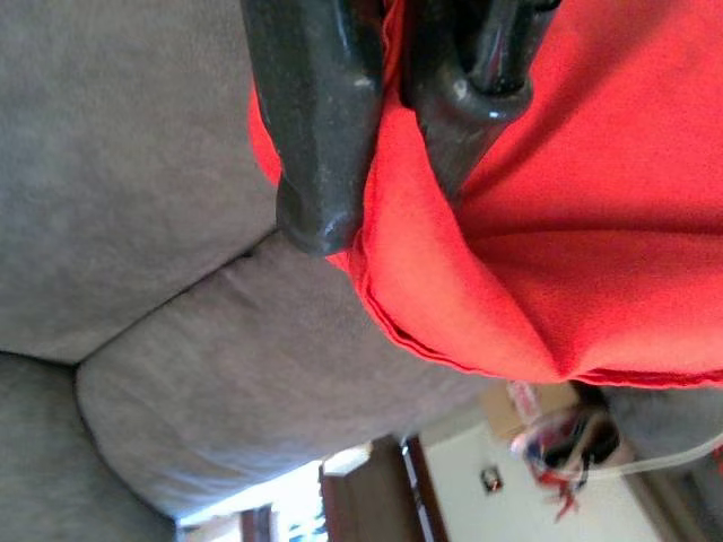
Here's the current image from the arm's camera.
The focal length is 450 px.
Prompt: does the camera sit more than 0.05 m from pixel (440, 141)
Yes or no?
Response: yes

Prompt: Quick one: depth of pixel (54, 365) in m?
Response: 0.517 m

Prompt: Measure how far pixel (54, 365) and pixel (2, 404) are from each other. Measure in m.
Response: 0.066 m

Prompt: Which is the more faraway one, pixel (192, 427) or pixel (208, 19)?
Response: pixel (192, 427)

